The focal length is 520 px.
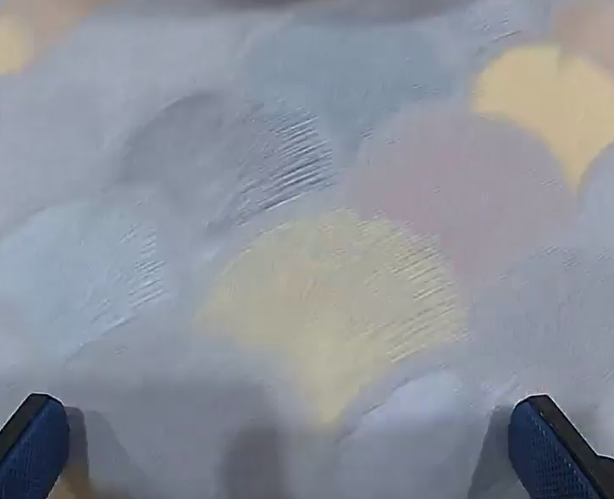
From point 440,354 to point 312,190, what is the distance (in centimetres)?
5.0

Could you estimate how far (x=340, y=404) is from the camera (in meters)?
0.112

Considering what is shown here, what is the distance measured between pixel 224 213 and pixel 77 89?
0.062m

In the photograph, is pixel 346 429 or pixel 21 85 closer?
pixel 346 429

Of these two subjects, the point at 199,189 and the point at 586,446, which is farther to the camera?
the point at 199,189

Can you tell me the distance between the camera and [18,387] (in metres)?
0.112

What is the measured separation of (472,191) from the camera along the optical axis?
12.7 centimetres

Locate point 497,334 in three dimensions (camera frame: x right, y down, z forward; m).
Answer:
(0.045, 0.020, 0.117)

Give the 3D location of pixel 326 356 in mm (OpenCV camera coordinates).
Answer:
(4, 24, 115)

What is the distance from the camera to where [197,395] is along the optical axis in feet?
0.369

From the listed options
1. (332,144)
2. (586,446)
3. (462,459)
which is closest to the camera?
(586,446)

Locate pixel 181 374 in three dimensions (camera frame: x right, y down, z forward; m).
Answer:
(-0.028, 0.028, 0.114)

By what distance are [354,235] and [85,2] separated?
11.8 cm

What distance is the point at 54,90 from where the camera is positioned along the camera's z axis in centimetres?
13.7

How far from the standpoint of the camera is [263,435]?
0.360ft

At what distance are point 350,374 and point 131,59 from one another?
107 millimetres

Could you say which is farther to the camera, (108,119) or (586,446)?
(108,119)

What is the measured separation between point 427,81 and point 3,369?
136 mm

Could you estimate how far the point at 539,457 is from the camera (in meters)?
0.094

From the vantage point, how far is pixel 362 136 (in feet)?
0.432

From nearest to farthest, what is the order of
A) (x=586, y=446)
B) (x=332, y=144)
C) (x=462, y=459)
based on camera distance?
(x=586, y=446)
(x=462, y=459)
(x=332, y=144)

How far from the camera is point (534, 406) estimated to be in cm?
10.1
